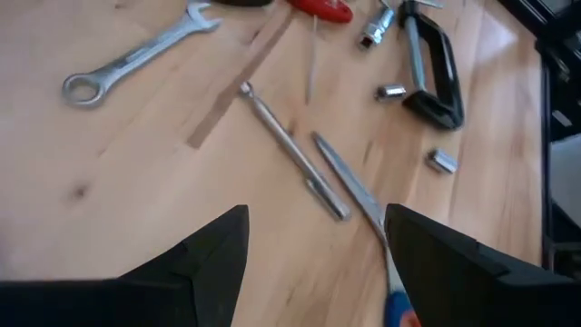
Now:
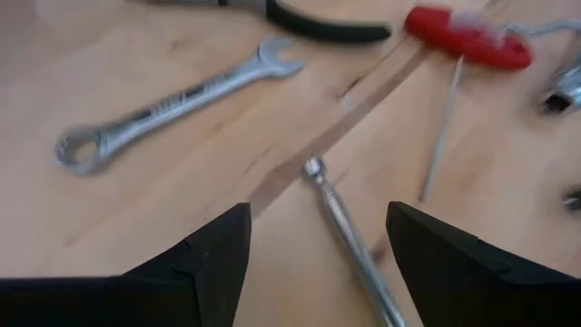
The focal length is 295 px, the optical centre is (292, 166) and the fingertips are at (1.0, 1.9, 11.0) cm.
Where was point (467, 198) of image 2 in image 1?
[330, 99]
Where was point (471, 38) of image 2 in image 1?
[320, 1]
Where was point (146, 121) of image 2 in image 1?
[124, 66]
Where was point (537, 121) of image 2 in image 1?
[359, 53]
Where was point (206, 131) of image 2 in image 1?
[169, 71]
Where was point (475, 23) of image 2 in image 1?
out of view
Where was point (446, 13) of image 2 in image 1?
out of view
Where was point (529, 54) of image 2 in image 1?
[351, 13]
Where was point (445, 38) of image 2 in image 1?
[304, 1]
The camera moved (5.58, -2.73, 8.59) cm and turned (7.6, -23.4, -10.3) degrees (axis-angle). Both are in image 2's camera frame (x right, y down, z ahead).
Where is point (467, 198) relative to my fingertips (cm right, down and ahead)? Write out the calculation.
Same point in image 1: (330, 99)
Lens distortion: small
With the camera's turn undone = (330, 99) rotated by (-7.6, 23.4, 10.3) degrees = (475, 153)
Shift in y = 153 - 198 = -45 px
Pixels from centre = 153 - 166 = -13 px
Depth = (focal length * move down - pixels from centre * move ahead) / shift = (295 * (-2.73) - (-13) * 8.59) / (-45) = (-805.35 - (-111.67)) / (-45) = -693.68 / (-45) = 15.4 cm
Right of the camera = (x - centre x) * depth / focal length = (467 - 292) * 15.4 / 295 = 9.1 cm
Down from the camera = (y - centre y) * depth / focal length = (198 - 166) * 15.4 / 295 = 1.7 cm
From the fingertips = (right, down, depth) - fingertips = (9.1, 1.7, 15.4) - (1.0, 1.9, 11.0) = (8.1, -0.2, 4.4) cm
Between the fingers? no
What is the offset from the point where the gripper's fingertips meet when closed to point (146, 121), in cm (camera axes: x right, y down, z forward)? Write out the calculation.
Same point in image 1: (124, 66)
Lens distortion: small
With the camera's turn undone = (124, 66) rotated by (-7.6, 23.4, 10.3) degrees = (276, 103)
Shift in x = 276 - 146 = 130 px
Pixels from centre = 276 - 292 = -16 px
Depth = (focal length * move right - pixels from centre * move ahead) / shift = (295 * 5.58 - (-16) * 8.59) / 130 = (1646.1 - (-137.44)) / 130 = 1783.54 / 130 = 13.7 cm
Right of the camera = (x - centre x) * depth / focal length = (146 - 292) * 13.7 / 295 = -6.8 cm
Down from the camera = (y - centre y) * depth / focal length = (121 - 166) * 13.7 / 295 = -2.1 cm
From the fingertips = (right, down, depth) - fingertips = (-6.8, -2.1, 13.7) - (1.0, 1.9, 11.0) = (-7.8, -4.0, 2.7) cm
Between the fingers? no
